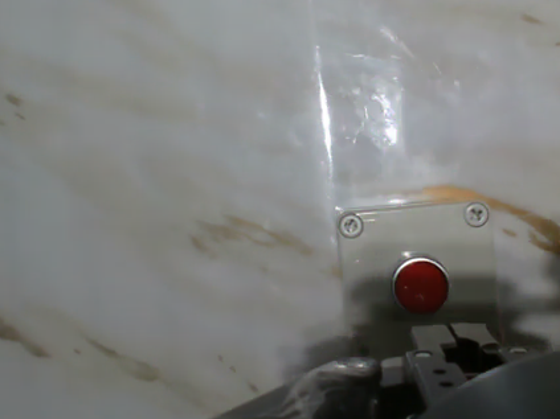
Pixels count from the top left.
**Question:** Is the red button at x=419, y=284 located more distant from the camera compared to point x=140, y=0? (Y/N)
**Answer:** N

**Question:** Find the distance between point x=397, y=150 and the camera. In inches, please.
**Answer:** Depth: 14.2 inches.

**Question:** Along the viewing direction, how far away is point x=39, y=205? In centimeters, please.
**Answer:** Roughly 39.1 centimeters.

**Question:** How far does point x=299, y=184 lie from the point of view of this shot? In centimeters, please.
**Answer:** It's roughly 36.9 centimeters from the lens.

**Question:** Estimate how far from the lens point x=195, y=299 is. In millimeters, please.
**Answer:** About 379 millimeters.

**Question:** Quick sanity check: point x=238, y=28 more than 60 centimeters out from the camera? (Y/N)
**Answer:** N

